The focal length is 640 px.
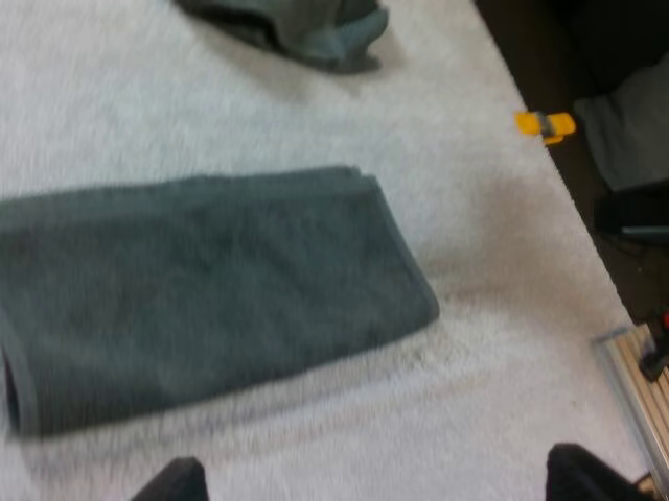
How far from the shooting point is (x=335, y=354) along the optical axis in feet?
1.137

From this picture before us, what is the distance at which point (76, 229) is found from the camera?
0.951ft

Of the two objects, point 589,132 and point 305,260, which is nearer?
point 305,260

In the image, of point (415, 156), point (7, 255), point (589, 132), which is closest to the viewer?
point (7, 255)

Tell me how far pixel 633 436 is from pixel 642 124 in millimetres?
574

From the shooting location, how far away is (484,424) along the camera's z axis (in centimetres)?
40.5

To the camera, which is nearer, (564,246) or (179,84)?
(179,84)

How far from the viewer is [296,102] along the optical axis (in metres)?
0.401

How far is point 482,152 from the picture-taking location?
510 mm

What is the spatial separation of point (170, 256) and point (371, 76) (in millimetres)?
222

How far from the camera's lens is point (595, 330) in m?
0.520

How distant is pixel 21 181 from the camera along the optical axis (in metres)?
0.283

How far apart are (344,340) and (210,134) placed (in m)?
0.136

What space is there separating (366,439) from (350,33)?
272 mm

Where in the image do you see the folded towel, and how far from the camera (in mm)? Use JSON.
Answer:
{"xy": [199, 293], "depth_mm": 313}

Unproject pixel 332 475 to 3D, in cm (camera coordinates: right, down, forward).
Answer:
(-0.8, 11.0, 32.8)

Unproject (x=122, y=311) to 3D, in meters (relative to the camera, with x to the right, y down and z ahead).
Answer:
(-0.102, 0.023, 0.289)

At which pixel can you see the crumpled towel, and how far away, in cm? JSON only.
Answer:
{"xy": [292, 26], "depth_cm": 39.3}

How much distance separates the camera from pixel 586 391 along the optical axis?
48.6 centimetres
